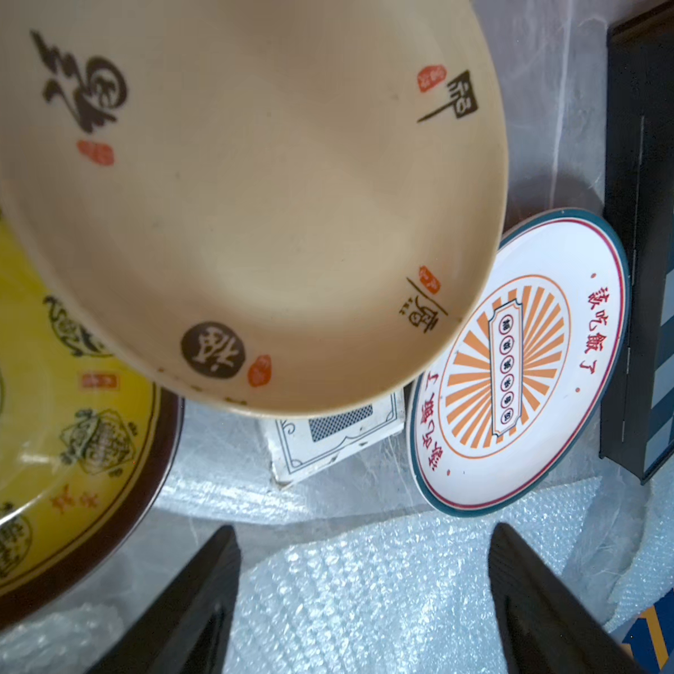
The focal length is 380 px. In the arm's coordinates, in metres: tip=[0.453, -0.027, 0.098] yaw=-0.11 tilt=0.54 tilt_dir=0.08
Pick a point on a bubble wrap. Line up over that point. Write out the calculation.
Bubble wrap: at (373, 600)
Going straight down, the gripper lands at: (288, 420)
Error right in the picture: about 0.051 m
Error up in the picture: about -0.157 m
Picture right, in the arm's axes = (cos(yaw), sin(yaw)) = (cos(-0.11), sin(-0.11)) = (0.994, -0.110)
Picture up, in the arm's axes = (-sin(yaw), cos(yaw)) = (0.110, 0.994)
Move = error right * picture right + error up * picture up = 0.051 * (0.994, -0.110) + (-0.157) * (0.110, 0.994) = (0.033, -0.162) m
Goal = tip + move = (0.453, -0.027) + (0.033, -0.162) = (0.486, -0.189) m
Length of the move = sqrt(0.033^2 + (-0.162)^2) = 0.165 m
Lined up before moving (within 0.02 m)? 0.165 >= 0.02, so no
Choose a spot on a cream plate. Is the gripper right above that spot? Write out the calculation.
Cream plate: at (246, 162)
Going straight down, the gripper lands at: (288, 420)
Error right in the picture: about -0.003 m
Error up in the picture: about 0.085 m
Picture right, in the arm's axes = (cos(yaw), sin(yaw)) = (cos(-0.11), sin(-0.11)) = (0.994, -0.110)
Picture up, in the arm's axes = (-sin(yaw), cos(yaw)) = (0.110, 0.994)
Move = error right * picture right + error up * picture up = -0.003 * (0.994, -0.110) + 0.085 * (0.110, 0.994) = (0.006, 0.085) m
Goal = tip + move = (0.453, -0.027) + (0.006, 0.085) = (0.459, 0.058) m
Length of the move = sqrt(0.006^2 + 0.085^2) = 0.085 m
Lined up (within 0.02 m)? 0.085 >= 0.02, so no
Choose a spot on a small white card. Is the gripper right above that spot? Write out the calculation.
Small white card: at (309, 445)
Going straight down, the gripper lands at: (288, 420)
Error right in the picture: about 0.008 m
Error up in the picture: about -0.013 m
Picture right, in the arm's axes = (cos(yaw), sin(yaw)) = (cos(-0.11), sin(-0.11)) = (0.994, -0.110)
Picture up, in the arm's axes = (-sin(yaw), cos(yaw)) = (0.110, 0.994)
Move = error right * picture right + error up * picture up = 0.008 * (0.994, -0.110) + (-0.013) * (0.110, 0.994) = (0.007, -0.014) m
Goal = tip + move = (0.453, -0.027) + (0.007, -0.014) = (0.460, -0.041) m
Length of the move = sqrt(0.007^2 + (-0.014)^2) = 0.016 m
Lined up (within 0.02 m)? 0.016 < 0.02, so yes
